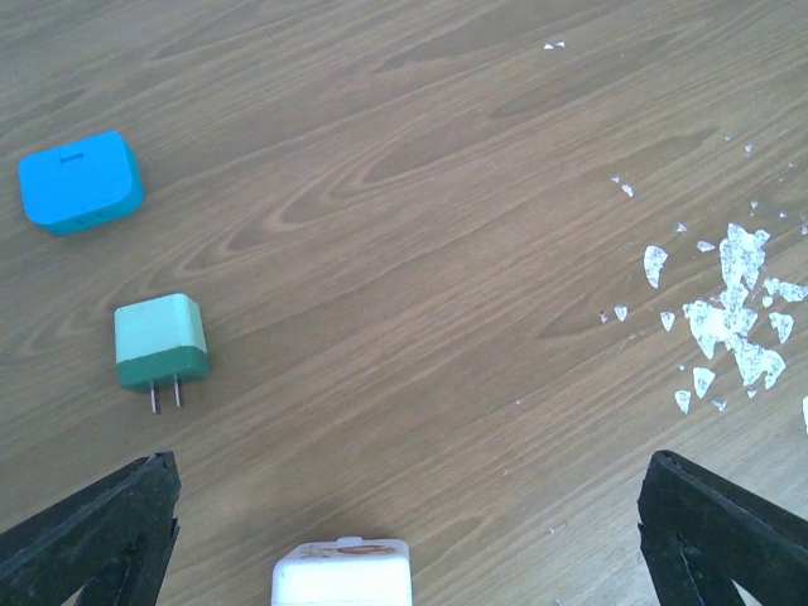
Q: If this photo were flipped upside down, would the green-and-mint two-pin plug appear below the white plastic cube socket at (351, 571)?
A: yes
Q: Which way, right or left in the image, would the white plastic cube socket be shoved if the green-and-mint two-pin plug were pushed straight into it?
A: right
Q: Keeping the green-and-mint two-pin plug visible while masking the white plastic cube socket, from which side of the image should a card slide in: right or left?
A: right
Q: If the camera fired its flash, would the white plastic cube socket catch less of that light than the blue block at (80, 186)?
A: no
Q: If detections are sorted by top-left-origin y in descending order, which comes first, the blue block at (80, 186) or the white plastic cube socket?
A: the white plastic cube socket
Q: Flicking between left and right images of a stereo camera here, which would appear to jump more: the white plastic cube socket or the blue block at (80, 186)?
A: the white plastic cube socket
